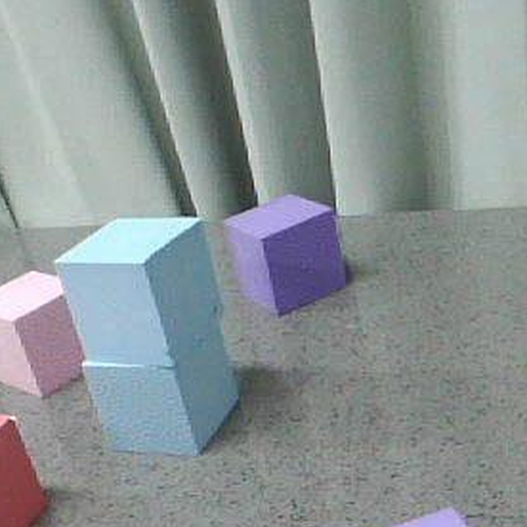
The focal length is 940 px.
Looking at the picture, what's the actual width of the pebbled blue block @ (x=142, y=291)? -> The span of the pebbled blue block @ (x=142, y=291) from edge to edge is 3.2 inches.
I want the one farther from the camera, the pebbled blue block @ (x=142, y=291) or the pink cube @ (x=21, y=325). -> In this photo, of the pebbled blue block @ (x=142, y=291) and the pink cube @ (x=21, y=325), the more distant one is the pink cube.
